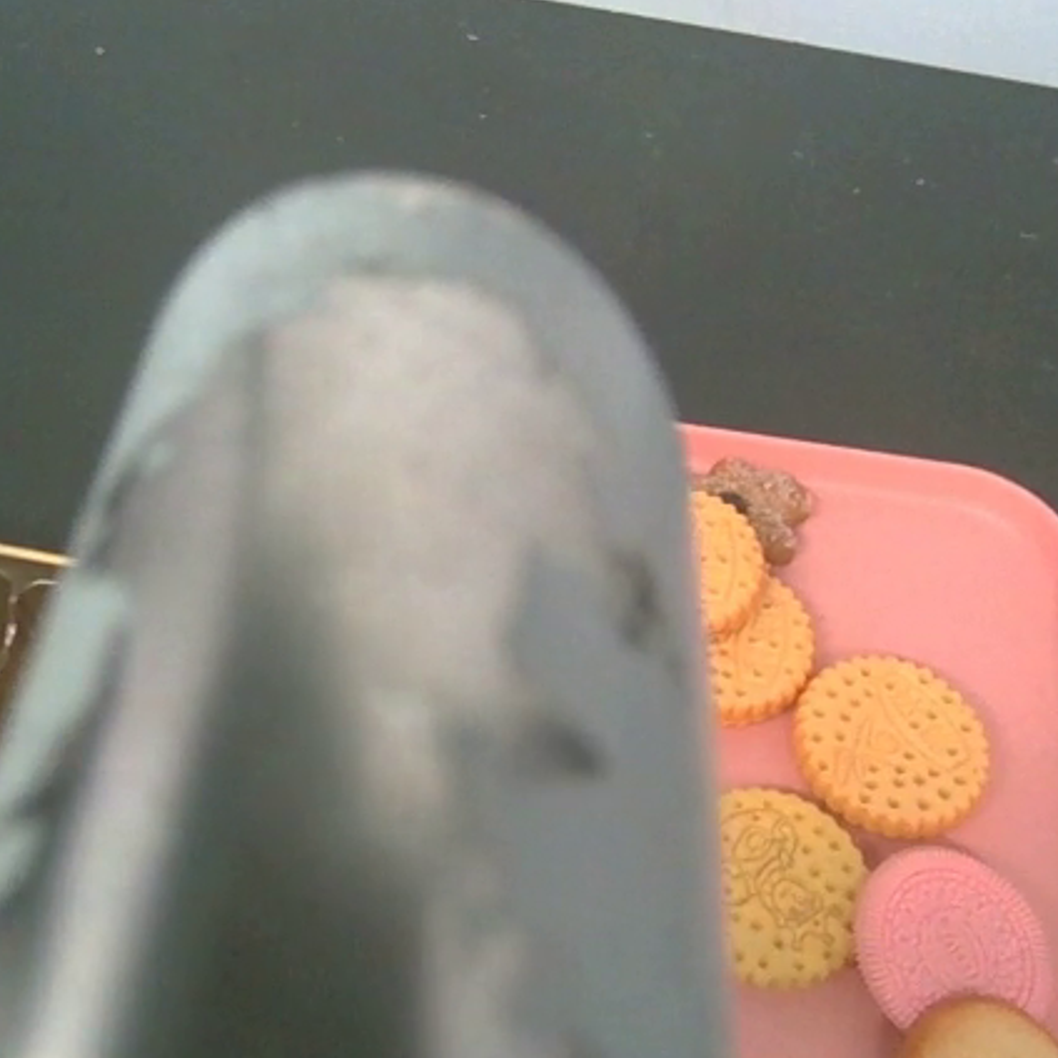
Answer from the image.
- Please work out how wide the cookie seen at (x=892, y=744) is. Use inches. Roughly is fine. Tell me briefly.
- My estimate is 2 inches.
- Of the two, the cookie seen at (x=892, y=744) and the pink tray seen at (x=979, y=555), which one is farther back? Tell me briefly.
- I'd go with the pink tray.
